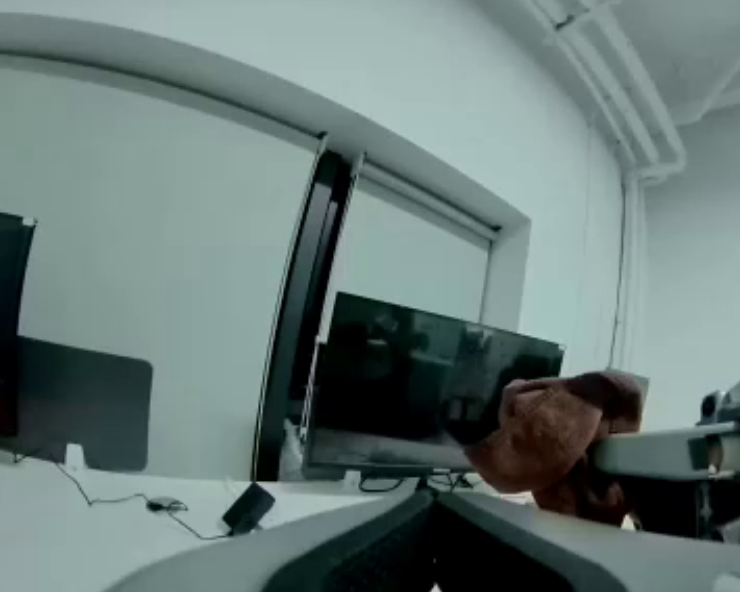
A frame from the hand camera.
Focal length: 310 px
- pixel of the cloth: (x=547, y=430)
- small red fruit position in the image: not in this picture
